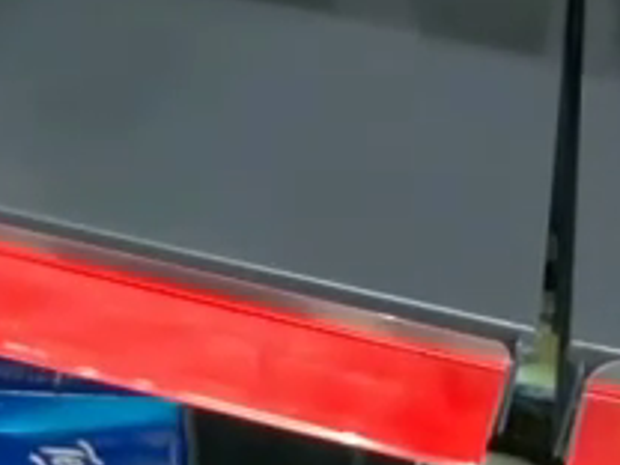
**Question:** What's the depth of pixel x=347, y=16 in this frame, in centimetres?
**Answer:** The depth is 38.9 centimetres.

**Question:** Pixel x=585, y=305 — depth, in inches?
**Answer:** The depth is 11.8 inches.

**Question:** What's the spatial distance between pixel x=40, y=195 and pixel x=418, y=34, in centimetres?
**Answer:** roughly 16.2 centimetres

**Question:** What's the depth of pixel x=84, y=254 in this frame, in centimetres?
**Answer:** I'd estimate 30.5 centimetres.

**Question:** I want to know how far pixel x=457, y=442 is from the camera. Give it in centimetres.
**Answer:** Somewhere near 29.2 centimetres.

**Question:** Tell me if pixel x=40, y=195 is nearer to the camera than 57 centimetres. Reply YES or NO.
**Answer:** YES

